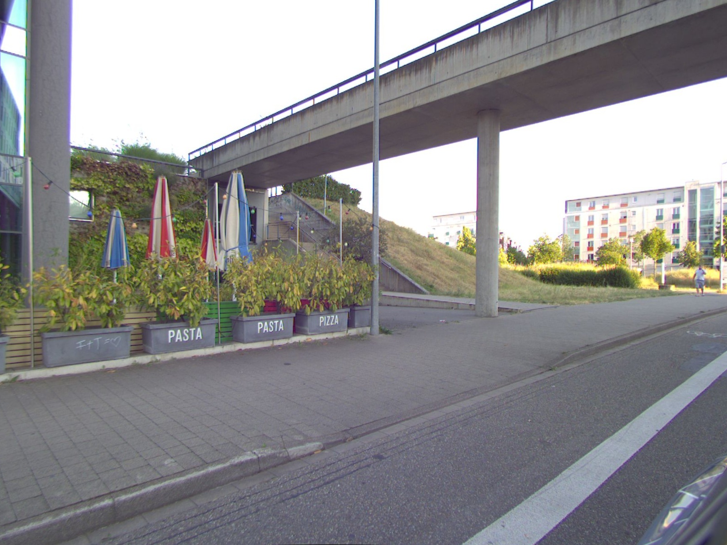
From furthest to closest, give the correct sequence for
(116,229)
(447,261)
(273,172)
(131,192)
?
(447,261) → (273,172) → (131,192) → (116,229)

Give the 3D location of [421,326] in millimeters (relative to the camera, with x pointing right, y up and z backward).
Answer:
(1285, -1149, -10172)

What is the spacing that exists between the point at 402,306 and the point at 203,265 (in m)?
10.1

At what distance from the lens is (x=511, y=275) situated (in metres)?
31.2

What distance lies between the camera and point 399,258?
76.7 feet

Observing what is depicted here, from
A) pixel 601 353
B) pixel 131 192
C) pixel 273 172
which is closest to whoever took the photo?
pixel 601 353

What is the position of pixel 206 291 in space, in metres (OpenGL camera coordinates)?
(-2.37, -0.28, -6.65)

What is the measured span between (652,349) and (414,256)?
17301 mm

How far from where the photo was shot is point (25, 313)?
17.9 ft

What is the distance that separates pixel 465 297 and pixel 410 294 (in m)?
2.33

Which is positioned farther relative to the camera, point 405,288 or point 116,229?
point 405,288

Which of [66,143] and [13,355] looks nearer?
[13,355]

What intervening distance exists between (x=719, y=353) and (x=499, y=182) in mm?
6221

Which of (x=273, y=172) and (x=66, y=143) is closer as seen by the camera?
(x=66, y=143)

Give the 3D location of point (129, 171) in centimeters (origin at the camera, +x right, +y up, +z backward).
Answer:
(-985, 408, -1829)

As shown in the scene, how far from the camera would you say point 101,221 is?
17697 mm

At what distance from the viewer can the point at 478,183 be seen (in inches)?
509

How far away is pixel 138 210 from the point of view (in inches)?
735

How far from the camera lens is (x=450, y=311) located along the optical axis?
13598mm

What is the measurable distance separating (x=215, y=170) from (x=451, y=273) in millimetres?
13138

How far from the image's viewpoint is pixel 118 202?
18316 mm

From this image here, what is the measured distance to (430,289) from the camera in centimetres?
2074

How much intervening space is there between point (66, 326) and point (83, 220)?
14.5 metres
